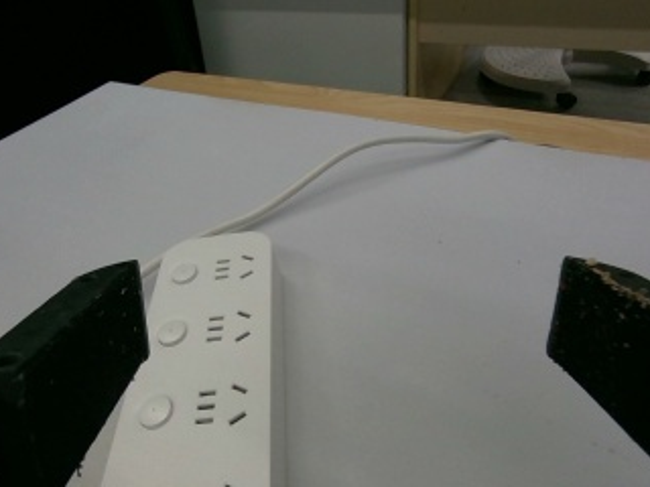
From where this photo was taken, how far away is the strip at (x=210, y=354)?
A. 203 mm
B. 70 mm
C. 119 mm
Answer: A
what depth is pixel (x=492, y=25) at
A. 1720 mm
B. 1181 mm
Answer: B
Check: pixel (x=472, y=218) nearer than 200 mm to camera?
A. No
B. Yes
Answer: A
